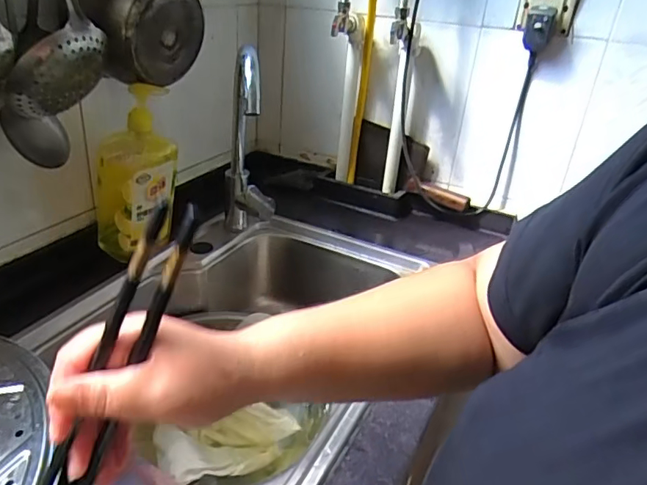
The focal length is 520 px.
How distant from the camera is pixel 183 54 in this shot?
2.504ft

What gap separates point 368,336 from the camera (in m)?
0.33

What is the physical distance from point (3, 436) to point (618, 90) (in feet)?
3.08

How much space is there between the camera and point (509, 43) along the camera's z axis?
0.90m

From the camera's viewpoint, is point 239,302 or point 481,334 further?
point 239,302

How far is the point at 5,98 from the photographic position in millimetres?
583

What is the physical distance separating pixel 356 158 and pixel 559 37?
427mm

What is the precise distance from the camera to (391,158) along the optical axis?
1027mm

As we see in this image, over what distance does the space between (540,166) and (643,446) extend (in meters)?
0.85

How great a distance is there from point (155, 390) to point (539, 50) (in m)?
0.84

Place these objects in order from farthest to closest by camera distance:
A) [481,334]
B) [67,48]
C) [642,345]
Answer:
[67,48]
[481,334]
[642,345]

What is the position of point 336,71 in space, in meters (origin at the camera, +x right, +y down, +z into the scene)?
(0.027, -0.362, 1.084)

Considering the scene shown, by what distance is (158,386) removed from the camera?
0.858 feet

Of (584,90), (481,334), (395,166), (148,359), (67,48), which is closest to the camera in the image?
(148,359)

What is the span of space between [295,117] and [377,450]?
2.604 ft

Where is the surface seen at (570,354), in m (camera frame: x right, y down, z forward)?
(0.106, 0.048, 0.227)

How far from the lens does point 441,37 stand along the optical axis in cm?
93.7

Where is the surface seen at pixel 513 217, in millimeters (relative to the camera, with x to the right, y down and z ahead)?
(363, -49, 1007)

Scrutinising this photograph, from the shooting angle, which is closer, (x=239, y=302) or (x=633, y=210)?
(x=633, y=210)

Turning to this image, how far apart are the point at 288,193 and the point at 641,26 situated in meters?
0.69

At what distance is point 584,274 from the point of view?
25.7cm

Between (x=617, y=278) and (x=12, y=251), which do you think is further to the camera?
(x=12, y=251)

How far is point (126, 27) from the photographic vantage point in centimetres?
68.1
